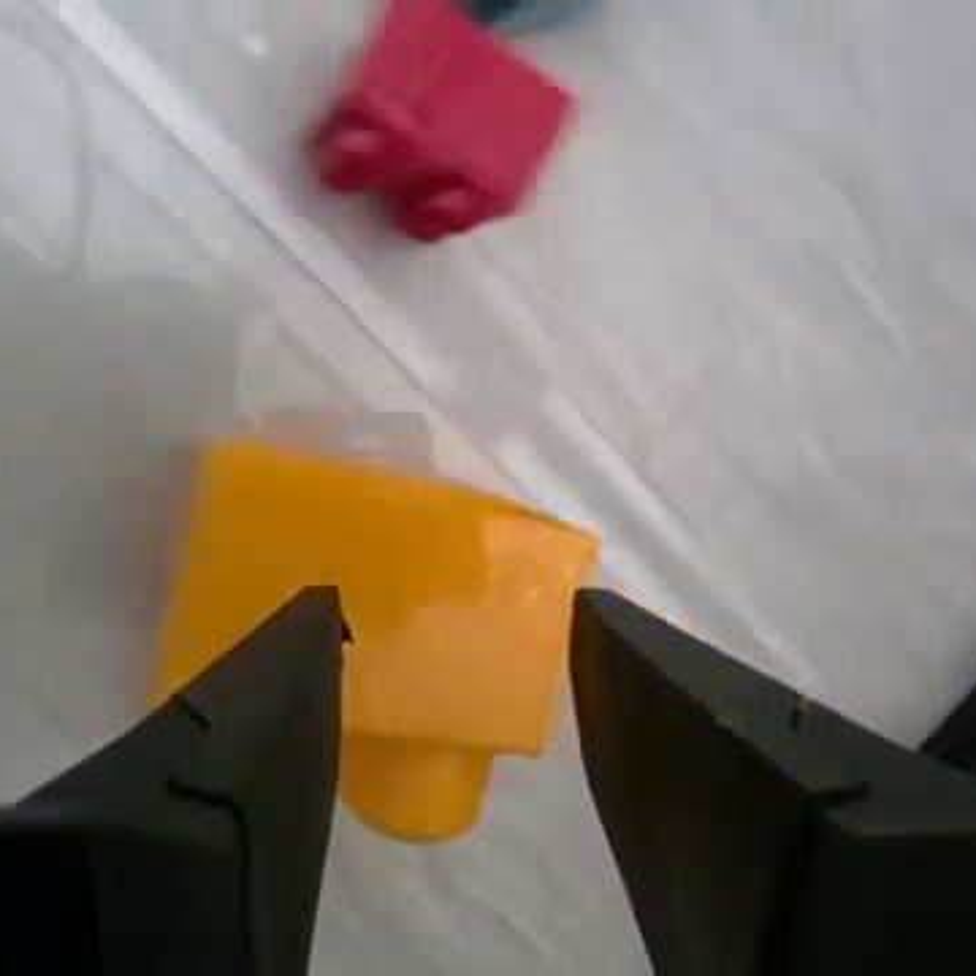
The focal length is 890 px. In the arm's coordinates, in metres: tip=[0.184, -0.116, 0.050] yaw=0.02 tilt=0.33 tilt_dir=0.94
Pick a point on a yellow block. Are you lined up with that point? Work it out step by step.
Yellow block: pixel (391, 638)
Spot straight below the gripper: (400, 595)
Offset right in the picture ≈ -0.002 m
Offset up in the picture ≈ -0.007 m
Picture right, in the arm's axes = (cos(yaw), sin(yaw)) = (cos(0.02), sin(0.02)) = (1.000, 0.020)
Picture up, in the arm's axes = (-sin(yaw), cos(yaw)) = (-0.020, 1.000)
Move = offset right × picture right + offset up × picture up = -0.002 × (1.000, 0.020) + (-0.007) × (-0.020, 1.000) = (-0.002, -0.007) m
New position = tip + move = (0.184, -0.116) + (-0.002, -0.007) = (0.182, -0.123) m
Distance to move = √((-0.002)² + (-0.007)²) = 0.007 m
Lined up (within 0.02 m)? 0.007 < 0.02, so yes
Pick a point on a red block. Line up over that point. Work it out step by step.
Red block: pixel (443, 115)
Spot straight below the gripper: (400, 595)
Offset right in the picture ≈ 0.006 m
Offset up in the picture ≈ 0.071 m
Picture right, in the arm's axes = (cos(yaw), sin(yaw)) = (cos(0.02), sin(0.02)) = (1.000, 0.020)
Picture up, in the arm's axes = (-sin(yaw), cos(yaw)) = (-0.020, 1.000)
Move = offset right × picture right + offset up × picture up = 0.006 × (1.000, 0.020) + 0.071 × (-0.020, 1.000) = (0.005, 0.071) m
New position = tip + move = (0.184, -0.116) + (0.005, 0.071) = (0.189, -0.045) m
Distance to move = √(0.005² + 0.071²) = 0.071 m
Lined up already (within 0.02 m)? 0.071 ≥ 0.02, so no
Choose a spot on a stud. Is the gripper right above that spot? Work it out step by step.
Stud: pixel (418, 787)
Spot straight below the gripper: (400, 595)
Offset right in the picture ≈ 0.003 m
Offset up in the picture ≈ -0.031 m
Picture right, in the arm's axes = (cos(yaw), sin(yaw)) = (cos(0.02), sin(0.02)) = (1.000, 0.020)
Picture up, in the arm's axes = (-sin(yaw), cos(yaw)) = (-0.020, 1.000)
Move = offset right × picture right + offset up × picture up = 0.003 × (1.000, 0.020) + (-0.031) × (-0.020, 1.000) = (0.004, -0.031) m
New position = tip + move = (0.184, -0.116) + (0.004, -0.031) = (0.188, -0.147) m
Distance to move = √(0.004² + (-0.031)²) = 0.031 m
Lined up (within 0.02 m)? 0.031 ≥ 0.02, so no
